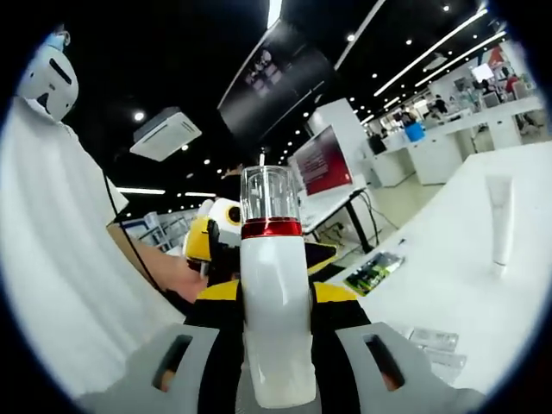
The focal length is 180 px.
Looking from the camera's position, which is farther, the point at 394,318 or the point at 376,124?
the point at 376,124

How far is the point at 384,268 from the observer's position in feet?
1.277

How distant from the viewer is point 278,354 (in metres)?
0.075

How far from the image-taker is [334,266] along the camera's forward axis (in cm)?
169.4

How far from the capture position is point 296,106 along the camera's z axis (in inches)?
23.02

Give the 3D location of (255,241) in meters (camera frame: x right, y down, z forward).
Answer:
(-0.012, 0.021, 0.097)

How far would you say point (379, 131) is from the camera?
460.7cm

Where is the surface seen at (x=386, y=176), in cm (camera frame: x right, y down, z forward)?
(223.4, -55.7, 323.3)

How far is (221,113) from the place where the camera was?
858mm

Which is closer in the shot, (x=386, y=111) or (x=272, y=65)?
(x=272, y=65)

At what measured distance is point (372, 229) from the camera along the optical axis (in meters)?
2.017

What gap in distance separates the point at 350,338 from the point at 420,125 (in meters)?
3.350

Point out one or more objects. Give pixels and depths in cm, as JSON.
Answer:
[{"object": "white pump bottle", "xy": [274, 319], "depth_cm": 8.1}]

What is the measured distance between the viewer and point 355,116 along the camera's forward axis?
4.155m

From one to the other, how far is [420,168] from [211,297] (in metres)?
3.218

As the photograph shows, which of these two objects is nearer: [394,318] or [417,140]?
[394,318]

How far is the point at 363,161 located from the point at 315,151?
385.2 cm

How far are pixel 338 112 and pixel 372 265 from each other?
186.41 inches
